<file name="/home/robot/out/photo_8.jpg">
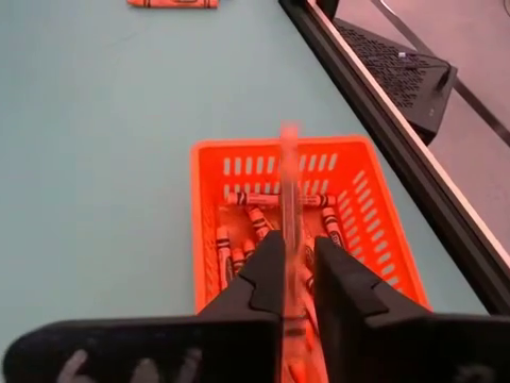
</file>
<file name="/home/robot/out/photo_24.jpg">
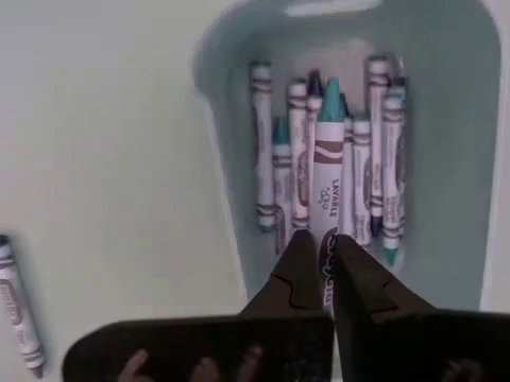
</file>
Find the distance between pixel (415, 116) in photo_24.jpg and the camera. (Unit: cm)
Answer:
15.7 cm
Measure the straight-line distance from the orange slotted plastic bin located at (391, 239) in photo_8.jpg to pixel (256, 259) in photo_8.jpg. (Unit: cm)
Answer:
13.2 cm
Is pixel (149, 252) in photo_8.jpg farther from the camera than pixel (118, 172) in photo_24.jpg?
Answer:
yes
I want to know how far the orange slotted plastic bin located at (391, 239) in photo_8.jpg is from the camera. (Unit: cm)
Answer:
19.2 cm
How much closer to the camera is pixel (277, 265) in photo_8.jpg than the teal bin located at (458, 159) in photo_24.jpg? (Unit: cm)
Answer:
7.1 cm
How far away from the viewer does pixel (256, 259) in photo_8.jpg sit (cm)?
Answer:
8.6 cm
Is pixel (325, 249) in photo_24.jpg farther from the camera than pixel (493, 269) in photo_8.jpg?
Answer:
no
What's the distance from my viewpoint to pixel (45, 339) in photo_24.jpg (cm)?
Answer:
21.8 cm
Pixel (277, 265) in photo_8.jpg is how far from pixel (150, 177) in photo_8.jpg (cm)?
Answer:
19.4 cm
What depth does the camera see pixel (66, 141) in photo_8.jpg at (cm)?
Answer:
26.6 cm
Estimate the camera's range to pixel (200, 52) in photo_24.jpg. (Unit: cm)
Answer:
16.3 cm
